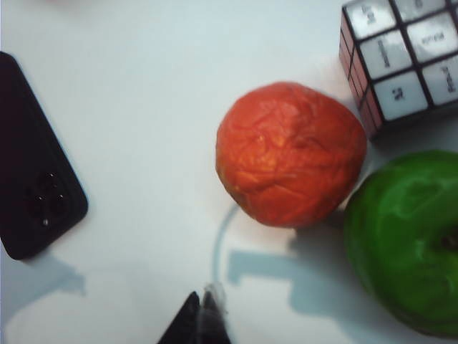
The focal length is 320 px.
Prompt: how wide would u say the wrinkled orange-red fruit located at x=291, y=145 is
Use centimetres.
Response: 6.7

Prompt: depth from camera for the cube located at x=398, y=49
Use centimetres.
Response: 13.3

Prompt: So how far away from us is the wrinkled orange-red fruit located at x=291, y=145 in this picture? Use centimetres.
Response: 13.2

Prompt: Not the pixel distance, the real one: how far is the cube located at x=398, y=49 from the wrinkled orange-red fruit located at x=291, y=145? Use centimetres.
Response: 5.8

